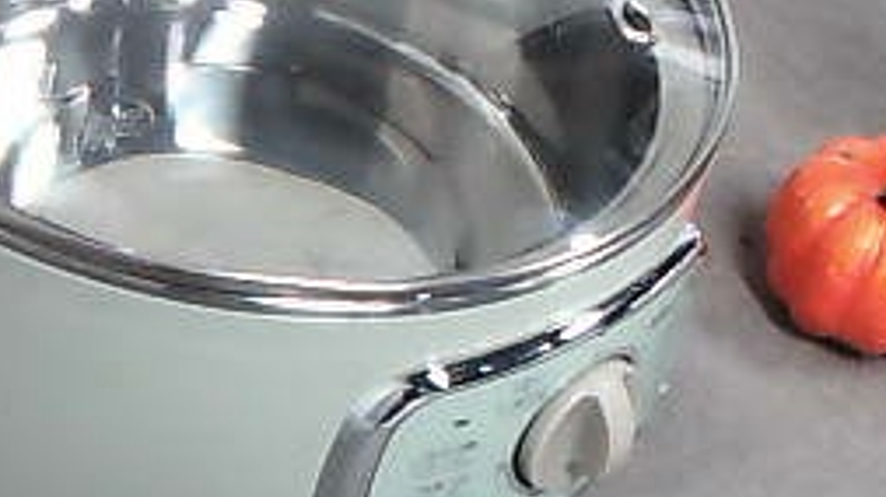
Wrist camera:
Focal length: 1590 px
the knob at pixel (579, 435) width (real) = 3.4 cm
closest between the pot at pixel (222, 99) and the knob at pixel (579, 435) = the knob
